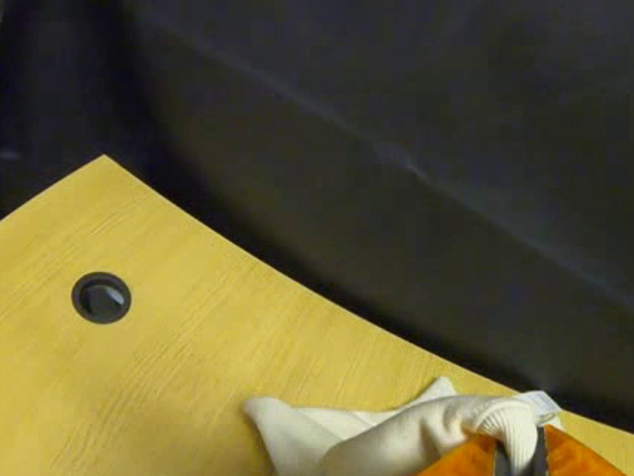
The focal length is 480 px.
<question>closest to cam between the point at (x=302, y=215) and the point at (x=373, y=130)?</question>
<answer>point at (x=373, y=130)</answer>
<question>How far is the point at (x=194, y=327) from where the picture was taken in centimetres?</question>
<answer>39.6</answer>
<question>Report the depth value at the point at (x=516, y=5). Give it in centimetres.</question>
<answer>26.3</answer>
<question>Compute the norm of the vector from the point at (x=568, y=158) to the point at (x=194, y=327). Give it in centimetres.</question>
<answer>33.8</answer>
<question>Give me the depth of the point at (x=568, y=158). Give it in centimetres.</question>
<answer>30.0</answer>
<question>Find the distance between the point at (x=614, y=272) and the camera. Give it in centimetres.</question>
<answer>32.7</answer>
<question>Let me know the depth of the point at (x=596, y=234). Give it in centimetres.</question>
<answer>31.7</answer>
